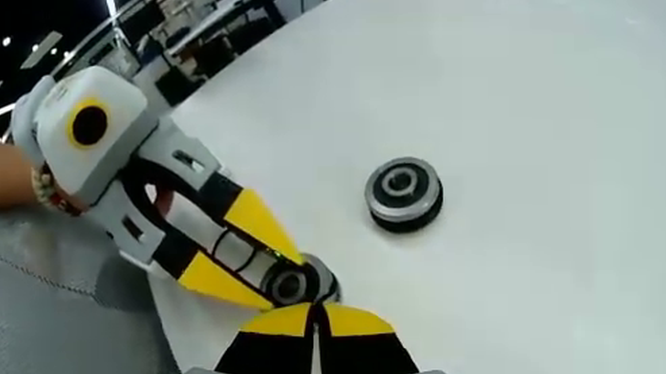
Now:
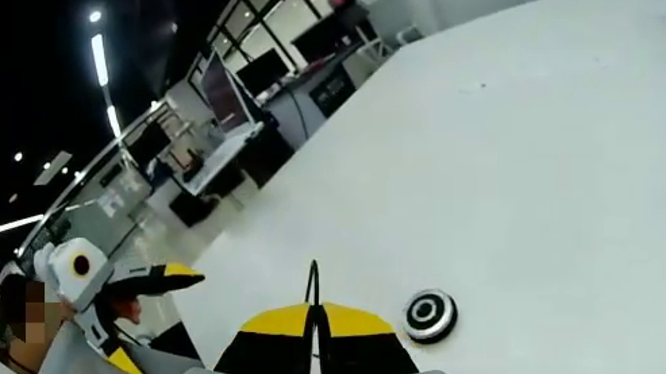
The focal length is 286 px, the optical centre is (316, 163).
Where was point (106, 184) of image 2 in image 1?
[94, 63]
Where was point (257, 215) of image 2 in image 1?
[231, 78]
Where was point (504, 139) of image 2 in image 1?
[523, 41]
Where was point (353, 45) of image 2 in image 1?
out of view
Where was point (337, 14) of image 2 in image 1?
out of view
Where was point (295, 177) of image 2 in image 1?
[281, 44]
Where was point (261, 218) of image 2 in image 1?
[235, 79]
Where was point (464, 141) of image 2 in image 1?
[476, 31]
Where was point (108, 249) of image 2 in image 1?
hidden
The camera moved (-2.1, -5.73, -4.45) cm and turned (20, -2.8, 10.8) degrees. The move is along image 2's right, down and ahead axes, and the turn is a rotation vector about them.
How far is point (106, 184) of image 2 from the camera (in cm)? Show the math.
Same point in image 1: (94, 63)
Lens distortion: too large to triangulate
Estimated depth ≈ 445.3 cm
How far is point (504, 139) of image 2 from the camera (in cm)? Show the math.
Same point in image 1: (523, 41)
Lens distortion: too large to triangulate
Estimated depth ≈ 29.5 cm
